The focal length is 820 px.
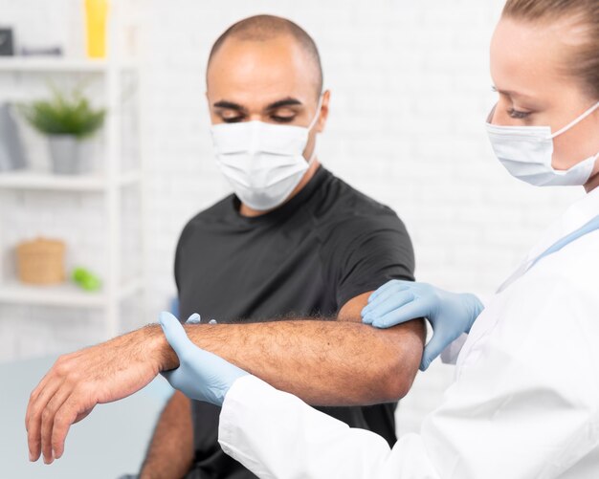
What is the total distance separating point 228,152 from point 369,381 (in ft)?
2.08

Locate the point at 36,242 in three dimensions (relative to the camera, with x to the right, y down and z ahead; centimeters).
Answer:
(-112, 1, 349)

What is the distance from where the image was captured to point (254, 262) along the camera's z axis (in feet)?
5.33

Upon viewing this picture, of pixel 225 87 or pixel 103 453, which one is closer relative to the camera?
pixel 225 87

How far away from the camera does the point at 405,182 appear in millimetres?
3273

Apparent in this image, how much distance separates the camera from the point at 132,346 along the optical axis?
115cm

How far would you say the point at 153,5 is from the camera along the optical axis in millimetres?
3410

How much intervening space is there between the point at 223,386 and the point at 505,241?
2.34 metres

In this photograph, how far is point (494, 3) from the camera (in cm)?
309

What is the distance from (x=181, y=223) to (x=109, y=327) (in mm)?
540

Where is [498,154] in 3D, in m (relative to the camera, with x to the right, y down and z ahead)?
(0.30, -0.13, 1.24)

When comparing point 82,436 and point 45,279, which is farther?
point 45,279

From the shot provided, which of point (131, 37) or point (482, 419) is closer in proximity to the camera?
point (482, 419)

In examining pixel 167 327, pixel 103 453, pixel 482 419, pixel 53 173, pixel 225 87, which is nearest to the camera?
pixel 482 419

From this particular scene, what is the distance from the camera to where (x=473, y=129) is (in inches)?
125

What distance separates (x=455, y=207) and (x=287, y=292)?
1.84 meters

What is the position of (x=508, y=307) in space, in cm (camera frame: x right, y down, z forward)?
(24, 8, 93)

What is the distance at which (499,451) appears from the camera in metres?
0.89

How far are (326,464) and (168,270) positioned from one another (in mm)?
2686

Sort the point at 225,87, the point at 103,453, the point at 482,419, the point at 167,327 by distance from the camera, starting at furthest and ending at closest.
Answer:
the point at 103,453
the point at 225,87
the point at 167,327
the point at 482,419

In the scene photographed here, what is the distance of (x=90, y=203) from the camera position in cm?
360

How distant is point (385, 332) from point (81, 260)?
2.64 m

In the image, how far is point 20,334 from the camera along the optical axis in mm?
3744
